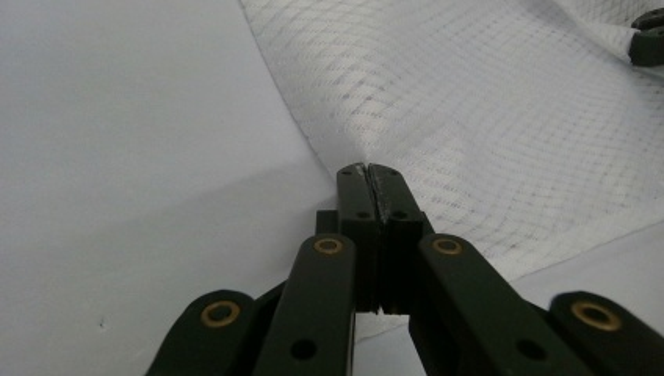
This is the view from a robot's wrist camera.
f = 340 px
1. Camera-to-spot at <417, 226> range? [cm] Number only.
8.0
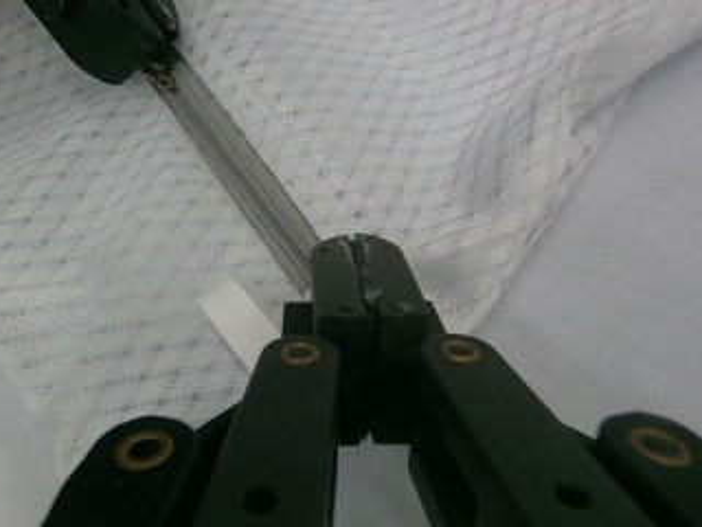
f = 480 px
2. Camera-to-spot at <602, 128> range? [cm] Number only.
12.6
